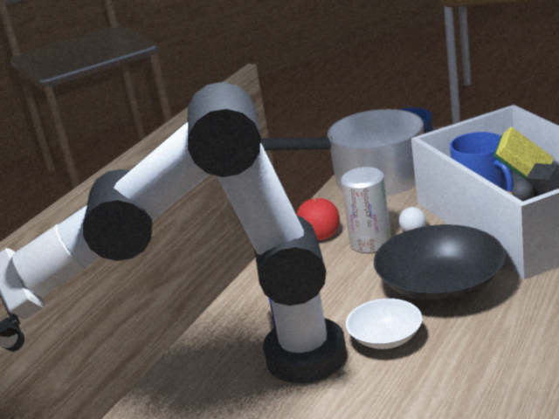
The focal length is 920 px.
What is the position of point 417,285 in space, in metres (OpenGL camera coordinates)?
(0.200, -0.111, -1.334)

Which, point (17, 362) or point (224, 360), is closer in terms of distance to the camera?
point (224, 360)

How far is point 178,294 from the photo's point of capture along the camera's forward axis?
181.3 centimetres

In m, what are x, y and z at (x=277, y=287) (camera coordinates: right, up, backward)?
(-0.003, -0.095, -1.120)

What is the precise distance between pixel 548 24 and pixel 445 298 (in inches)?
124.94

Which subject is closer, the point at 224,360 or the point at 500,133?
the point at 224,360

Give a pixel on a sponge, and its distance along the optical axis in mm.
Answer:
(520, 153), 1411 mm

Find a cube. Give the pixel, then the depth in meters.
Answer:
[543,178], 1.351 meters

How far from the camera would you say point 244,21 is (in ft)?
12.990

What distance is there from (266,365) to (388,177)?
499 mm

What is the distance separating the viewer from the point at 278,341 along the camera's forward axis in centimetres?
121.3

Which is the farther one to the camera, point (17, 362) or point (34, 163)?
point (34, 163)

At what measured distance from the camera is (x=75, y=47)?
129.33 inches

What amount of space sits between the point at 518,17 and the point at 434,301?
329.6 centimetres

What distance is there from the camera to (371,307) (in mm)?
1272

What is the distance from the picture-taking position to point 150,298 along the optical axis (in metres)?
1.734

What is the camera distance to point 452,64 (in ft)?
10.500

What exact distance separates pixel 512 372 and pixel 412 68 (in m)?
2.872

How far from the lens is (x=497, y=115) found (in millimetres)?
1550
